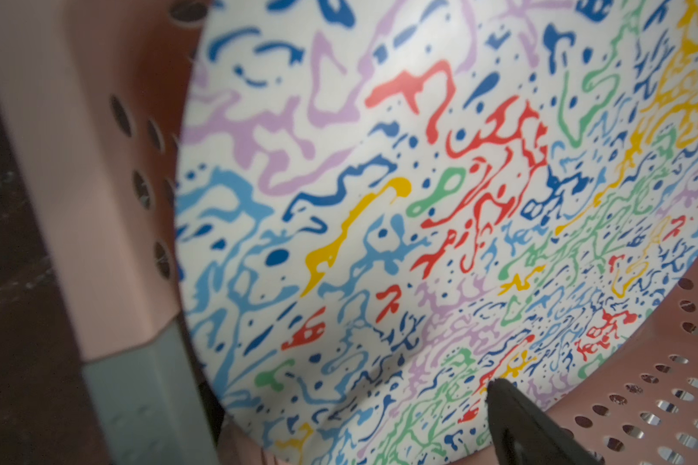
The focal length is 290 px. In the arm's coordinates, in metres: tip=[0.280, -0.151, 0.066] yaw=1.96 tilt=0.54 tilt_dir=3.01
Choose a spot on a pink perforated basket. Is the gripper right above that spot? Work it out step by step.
Pink perforated basket: pixel (678, 412)
Where the gripper would land: (347, 378)
Offset right in the image: about 0.189 m
Offset up in the image: about -0.045 m
Image right, in the arm's axes = (cos(yaw), sin(yaw)) = (cos(1.96), sin(1.96)) = (-0.379, 0.925)
Image up, in the arm's axes = (-sin(yaw), cos(yaw)) = (-0.925, -0.379)
Move = offset right * image right + offset up * image up = 0.189 * (-0.379, 0.925) + (-0.045) * (-0.925, -0.379) = (-0.030, 0.192) m
Target = tip + move = (0.280, -0.151) + (-0.030, 0.192) = (0.250, 0.041) m
Length of the move = sqrt((-0.030)^2 + 0.192^2) = 0.194 m
Lined up (within 0.02 m)? 0.194 >= 0.02, so no
